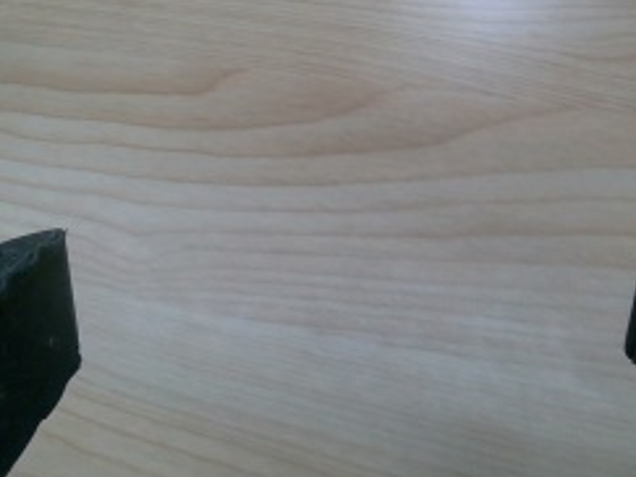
Q: At what distance from the camera does the spot at pixel (527, 313) appear, in inches?
A: 5.9 inches
Q: So how far away from us is the spot at pixel (459, 365) in this picture, in inches?
A: 5.7 inches
Q: Which is further off, the spot at pixel (325, 362) or the spot at pixel (11, 119)?
A: The spot at pixel (11, 119)
Q: Is the spot at pixel (451, 221) less than 10 inches away from where the picture was taken? Write 1 for yes and 0 for no.
A: 1
Q: distance camera the spot at pixel (137, 394)
(Unit: inches)
A: 5.7 inches
Q: Give me the range from the camera to the spot at pixel (276, 433). (Unit: inches)
A: 5.5 inches
Q: How far apart, point to point, are the spot at pixel (451, 221) and the spot at pixel (459, 365), in inches?
A: 1.6 inches
